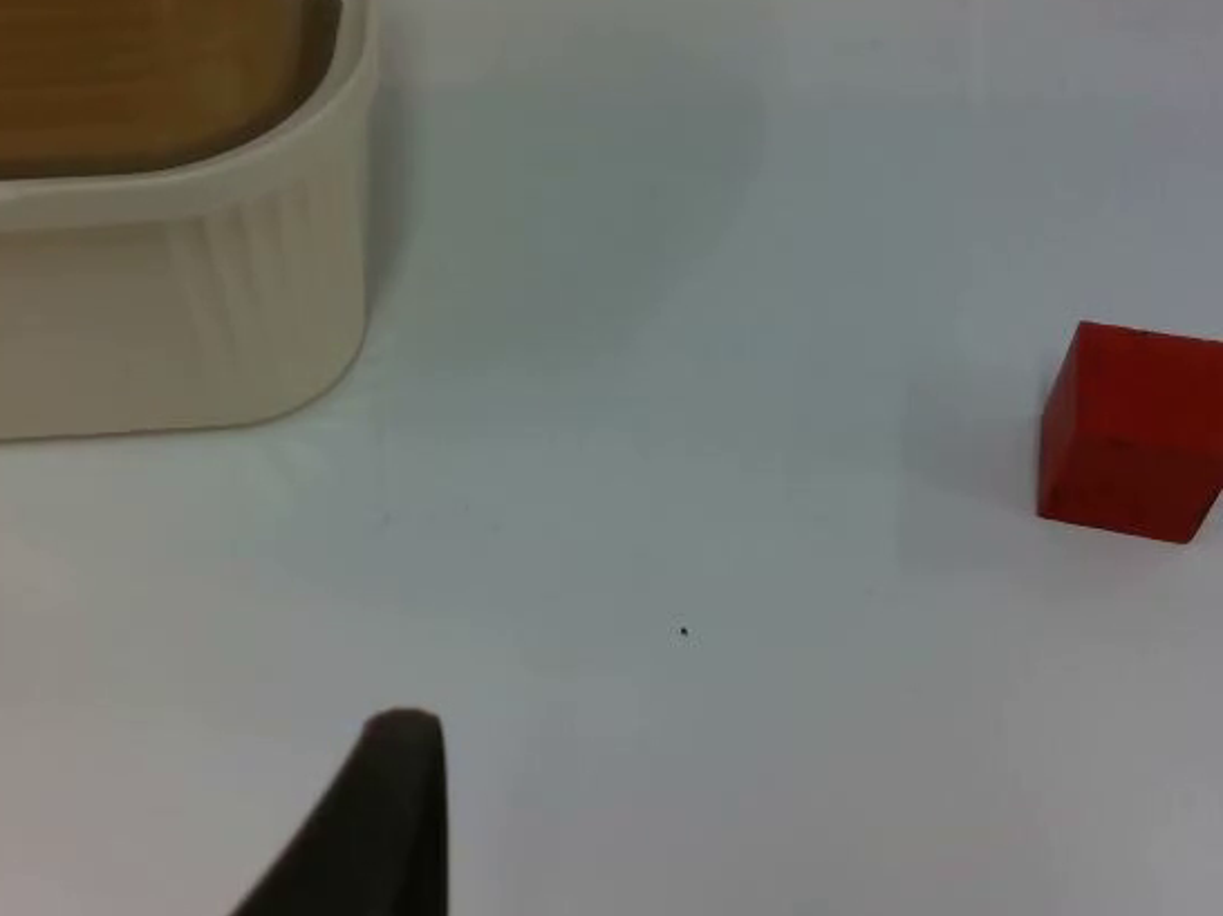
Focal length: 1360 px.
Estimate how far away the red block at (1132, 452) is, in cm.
45.3
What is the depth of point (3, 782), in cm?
41.9
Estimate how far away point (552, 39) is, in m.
0.663
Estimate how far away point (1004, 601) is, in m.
0.445
